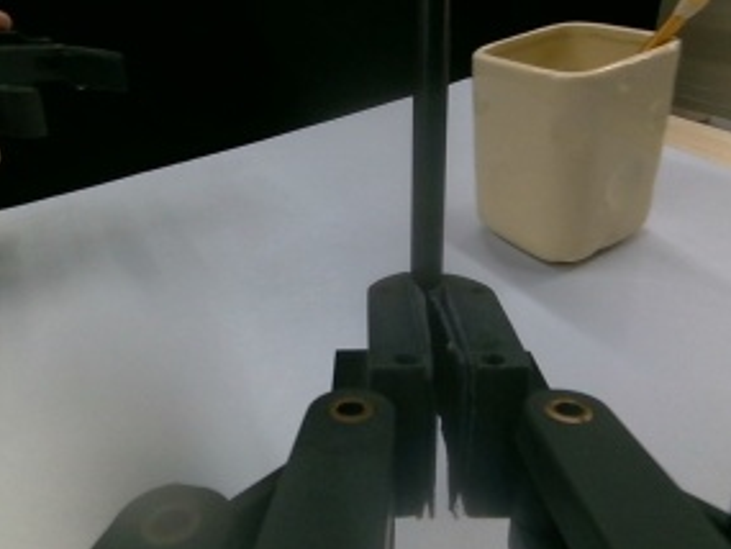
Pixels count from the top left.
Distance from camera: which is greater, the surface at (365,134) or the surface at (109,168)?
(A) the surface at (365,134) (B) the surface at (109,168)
B

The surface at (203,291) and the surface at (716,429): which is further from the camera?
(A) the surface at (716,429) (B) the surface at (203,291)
B

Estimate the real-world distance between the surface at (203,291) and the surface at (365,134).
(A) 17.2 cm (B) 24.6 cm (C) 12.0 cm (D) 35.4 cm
B

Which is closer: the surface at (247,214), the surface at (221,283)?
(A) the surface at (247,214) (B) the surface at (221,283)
B

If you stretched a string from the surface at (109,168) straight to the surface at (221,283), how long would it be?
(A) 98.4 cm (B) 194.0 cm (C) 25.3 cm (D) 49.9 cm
D

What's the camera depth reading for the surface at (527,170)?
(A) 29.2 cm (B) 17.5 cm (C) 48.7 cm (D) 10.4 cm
A

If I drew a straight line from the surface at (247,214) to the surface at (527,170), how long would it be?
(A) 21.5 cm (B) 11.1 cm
A

